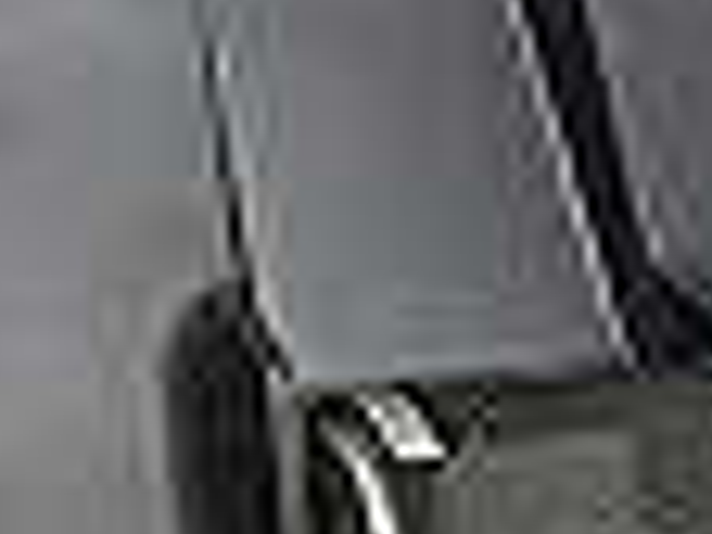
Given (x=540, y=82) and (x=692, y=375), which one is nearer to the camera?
(x=692, y=375)

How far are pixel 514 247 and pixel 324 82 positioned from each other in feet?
0.387

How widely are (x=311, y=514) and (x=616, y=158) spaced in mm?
256

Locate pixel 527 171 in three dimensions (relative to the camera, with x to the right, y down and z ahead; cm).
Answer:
(8.3, -4.5, 56.5)

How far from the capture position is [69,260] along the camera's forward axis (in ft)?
1.417

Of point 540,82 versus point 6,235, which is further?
point 540,82

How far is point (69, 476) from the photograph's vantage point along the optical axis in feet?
1.318

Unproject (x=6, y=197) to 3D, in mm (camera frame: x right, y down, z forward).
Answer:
(-131, -26, 434)

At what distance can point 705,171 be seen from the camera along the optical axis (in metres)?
0.556

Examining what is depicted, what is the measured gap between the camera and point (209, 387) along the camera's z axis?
1.388 ft

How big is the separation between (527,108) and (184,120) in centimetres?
19.2

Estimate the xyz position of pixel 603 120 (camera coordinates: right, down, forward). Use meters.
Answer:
(0.118, -0.069, 0.560)

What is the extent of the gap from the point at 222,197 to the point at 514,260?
15.2 centimetres

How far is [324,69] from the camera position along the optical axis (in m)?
0.552

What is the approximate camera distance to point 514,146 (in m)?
0.569

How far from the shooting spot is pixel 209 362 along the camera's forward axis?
427mm

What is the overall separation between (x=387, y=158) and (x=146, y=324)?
0.531ft

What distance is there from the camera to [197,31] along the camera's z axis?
19.11 inches

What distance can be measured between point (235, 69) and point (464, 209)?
0.123 metres

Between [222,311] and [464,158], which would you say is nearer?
[222,311]

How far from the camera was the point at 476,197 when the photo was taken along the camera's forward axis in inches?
21.62
